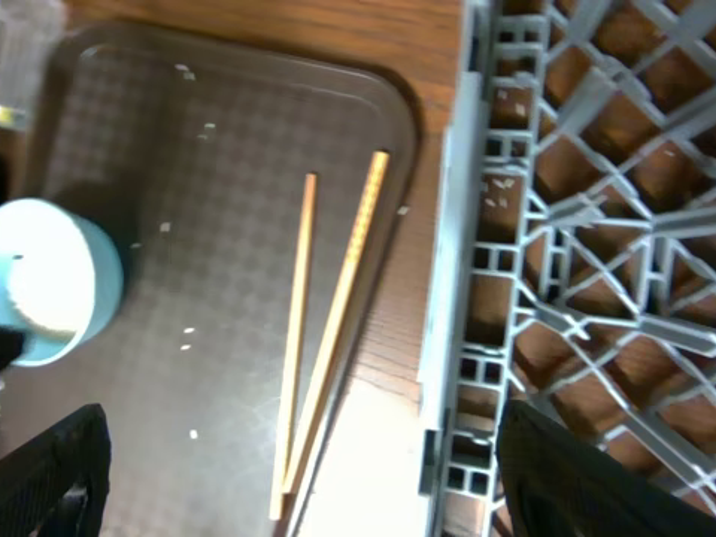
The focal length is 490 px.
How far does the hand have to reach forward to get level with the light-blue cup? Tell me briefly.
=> Roughly 27.5 cm ahead of the tips.
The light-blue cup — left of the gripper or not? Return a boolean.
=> True
